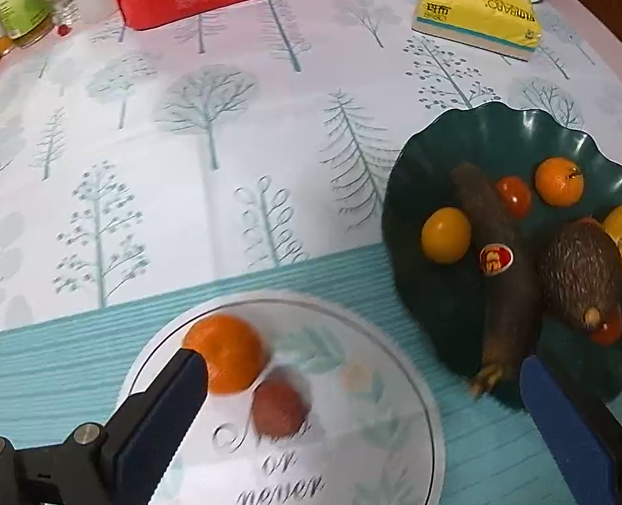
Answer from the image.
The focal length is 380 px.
The spot at pixel column 606, row 144 has a depth from the camera of 287 millimeters.
The spot at pixel column 271, row 36 has a depth from the camera of 342 millimeters.
Between the spot at pixel column 398, row 50 and the spot at pixel column 606, row 144, the distance is 232 millimeters.
Between the spot at pixel column 398, row 50 and the spot at pixel column 464, row 244, the one that comes first in depth is the spot at pixel column 464, row 244.
The spot at pixel column 43, row 254 has a depth from the camera of 250 millimeters.
The distance between the lens and the spot at pixel column 468, row 455 is 192 millimeters.
The estimated depth of the spot at pixel column 621, row 191 from the camera is 240 millimeters.
